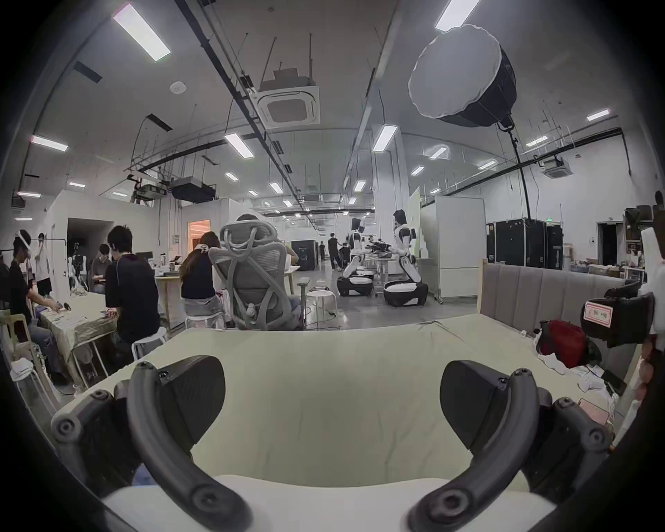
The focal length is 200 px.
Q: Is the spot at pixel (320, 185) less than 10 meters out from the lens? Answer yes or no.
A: yes
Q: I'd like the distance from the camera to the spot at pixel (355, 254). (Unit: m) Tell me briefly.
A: From the viewpoint of this photo, the spot at pixel (355, 254) is 3.794 meters away.
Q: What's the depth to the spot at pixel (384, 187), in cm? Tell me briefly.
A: In this image, the depth of the spot at pixel (384, 187) is roughly 566.1 centimeters.
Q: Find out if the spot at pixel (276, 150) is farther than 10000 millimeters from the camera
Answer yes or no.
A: no
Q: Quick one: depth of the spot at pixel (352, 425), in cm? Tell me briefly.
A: The spot at pixel (352, 425) sits 41.2 centimeters from the camera.
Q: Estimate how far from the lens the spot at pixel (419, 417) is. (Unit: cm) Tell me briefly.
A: The spot at pixel (419, 417) has a depth from the camera of 40.6 centimeters.
